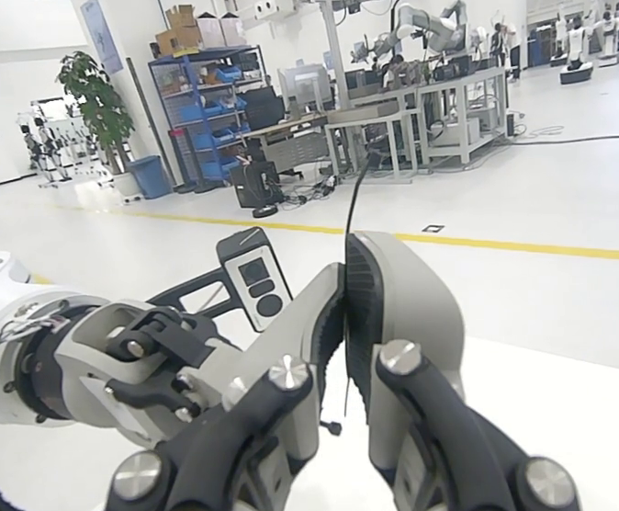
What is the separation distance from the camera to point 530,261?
2033 millimetres

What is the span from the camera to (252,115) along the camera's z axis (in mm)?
4623

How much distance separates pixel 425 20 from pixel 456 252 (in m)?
2.276

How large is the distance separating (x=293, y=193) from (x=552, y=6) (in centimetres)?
478.7

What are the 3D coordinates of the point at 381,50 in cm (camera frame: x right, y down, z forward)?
(67.1, -184.2, 363.5)

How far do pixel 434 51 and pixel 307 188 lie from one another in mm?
1734

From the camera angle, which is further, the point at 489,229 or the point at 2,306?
the point at 489,229

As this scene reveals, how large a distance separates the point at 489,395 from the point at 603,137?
4.283 m

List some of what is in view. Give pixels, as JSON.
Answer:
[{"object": "zip tie", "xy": [354, 195]}]

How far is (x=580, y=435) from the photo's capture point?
0.382 m

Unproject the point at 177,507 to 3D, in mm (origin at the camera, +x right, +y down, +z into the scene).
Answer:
(-20, 40, 66)

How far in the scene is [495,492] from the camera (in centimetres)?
6.2

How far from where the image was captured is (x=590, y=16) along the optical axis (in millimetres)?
5497

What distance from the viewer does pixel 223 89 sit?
4.917 meters

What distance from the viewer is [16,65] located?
21.895ft

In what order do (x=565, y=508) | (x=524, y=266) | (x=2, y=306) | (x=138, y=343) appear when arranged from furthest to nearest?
(x=524, y=266) > (x=2, y=306) > (x=138, y=343) > (x=565, y=508)

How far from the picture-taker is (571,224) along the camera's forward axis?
7.432ft

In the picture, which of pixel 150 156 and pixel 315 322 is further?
pixel 150 156
